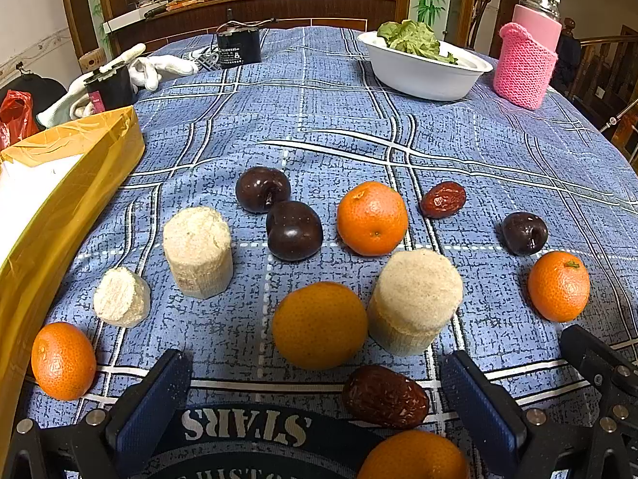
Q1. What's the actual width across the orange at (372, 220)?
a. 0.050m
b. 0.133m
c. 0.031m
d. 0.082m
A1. c.

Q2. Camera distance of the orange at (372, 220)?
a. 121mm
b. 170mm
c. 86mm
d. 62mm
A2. a.

